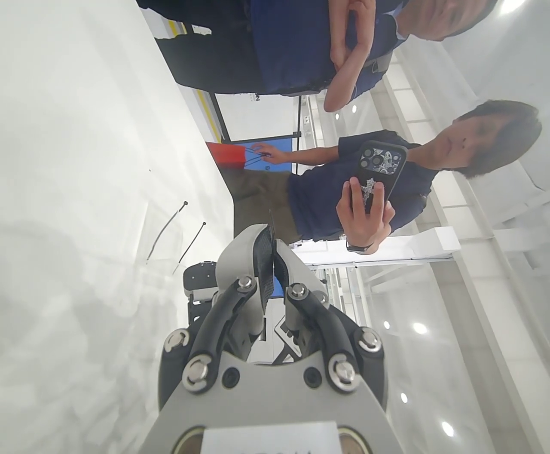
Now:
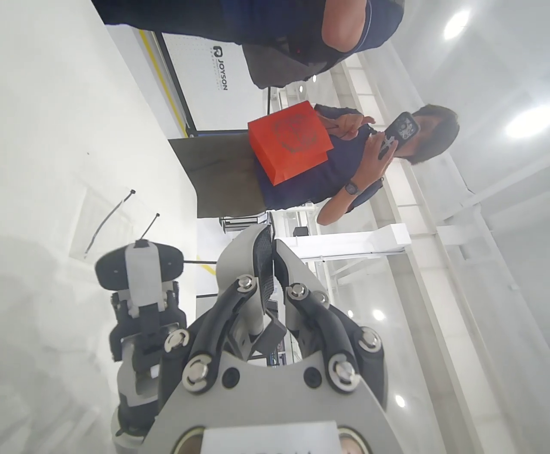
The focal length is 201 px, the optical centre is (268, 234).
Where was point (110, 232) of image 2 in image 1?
[166, 240]
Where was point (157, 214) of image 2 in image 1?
[204, 223]
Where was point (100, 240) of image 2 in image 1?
[158, 248]
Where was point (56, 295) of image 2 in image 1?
[124, 298]
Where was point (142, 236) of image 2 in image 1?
[191, 244]
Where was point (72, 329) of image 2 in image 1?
[136, 329]
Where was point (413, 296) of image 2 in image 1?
[464, 308]
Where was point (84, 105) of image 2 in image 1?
[146, 128]
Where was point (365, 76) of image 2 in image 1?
[402, 71]
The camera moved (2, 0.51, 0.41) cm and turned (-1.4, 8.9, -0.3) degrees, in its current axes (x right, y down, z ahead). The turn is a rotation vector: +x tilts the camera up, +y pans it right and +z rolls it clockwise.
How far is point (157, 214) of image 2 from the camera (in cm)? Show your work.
Same point in image 1: (204, 223)
Lens distortion: small
With the camera's turn undone = (204, 223) rotated by (1.4, -8.9, 0.3) degrees = (167, 217)
Shift in x = 167 − 157 = 10 px
Pixels from centre = 167 − 268 = -101 px
Depth = (focal length × move right − pixels from centre × move ahead) ÷ shift = (201 × 2 − (-101) × 0.41) ÷ 10 = (402 − (-41.41)) ÷ 10 = 443.41 ÷ 10 = 44.3 cm
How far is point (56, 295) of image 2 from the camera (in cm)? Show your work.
Same point in image 1: (124, 298)
Lens distortion: too large to triangulate
Depth by eye ≈ 19.9 cm
